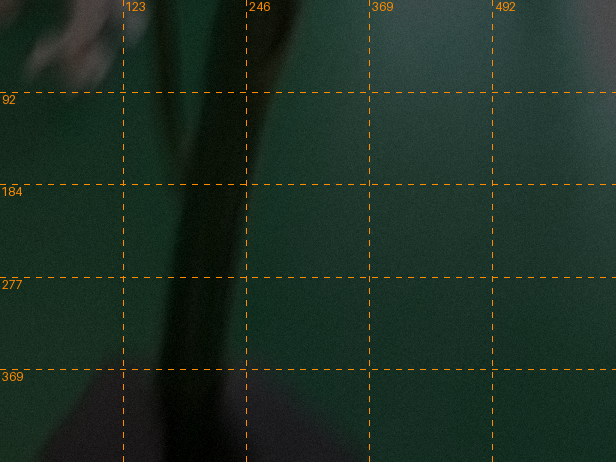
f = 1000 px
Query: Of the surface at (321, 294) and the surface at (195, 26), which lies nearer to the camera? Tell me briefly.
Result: The surface at (321, 294) sits closer.
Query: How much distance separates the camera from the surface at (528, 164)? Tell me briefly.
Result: Close to 0.406 m.
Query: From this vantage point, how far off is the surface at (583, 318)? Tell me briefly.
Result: I'd say 0.365 m.
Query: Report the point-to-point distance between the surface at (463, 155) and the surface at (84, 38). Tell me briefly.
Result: About 0.150 m.
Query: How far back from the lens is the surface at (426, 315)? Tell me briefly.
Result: Close to 0.350 m.
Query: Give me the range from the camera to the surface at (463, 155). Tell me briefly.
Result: Around 0.401 m.
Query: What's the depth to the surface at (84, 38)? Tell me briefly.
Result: Looks like 0.374 m.
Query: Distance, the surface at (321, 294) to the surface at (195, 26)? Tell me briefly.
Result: I'd say 0.136 m.
